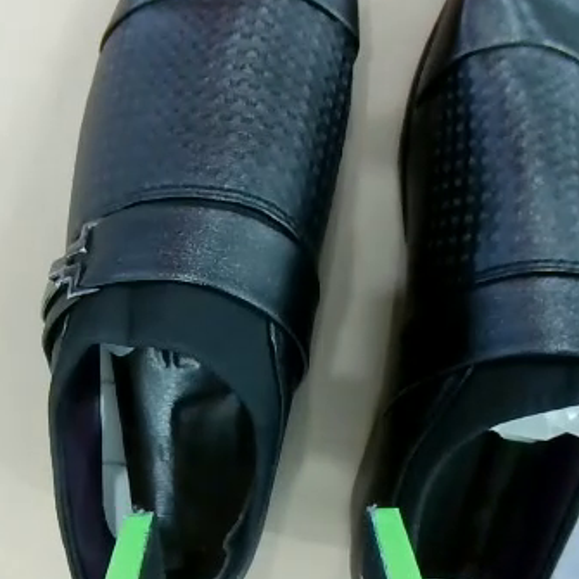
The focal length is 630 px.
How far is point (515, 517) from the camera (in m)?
0.206
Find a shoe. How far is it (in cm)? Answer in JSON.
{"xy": [182, 292], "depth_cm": 14.5}
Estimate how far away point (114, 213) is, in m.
0.159
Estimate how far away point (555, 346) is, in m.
0.146
